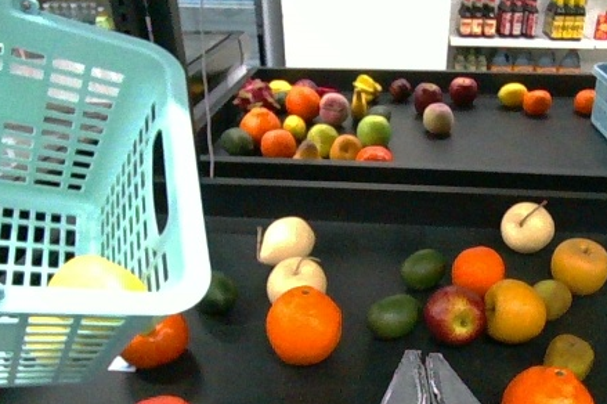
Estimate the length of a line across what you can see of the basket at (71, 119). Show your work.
True size ~ 30.7 cm
Edges: (70, 20), (70, 382)
Apparent size = 382 - 20 = 362 px
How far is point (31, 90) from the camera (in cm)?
49.3
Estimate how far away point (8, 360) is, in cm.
41.5
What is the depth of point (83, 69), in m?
0.498
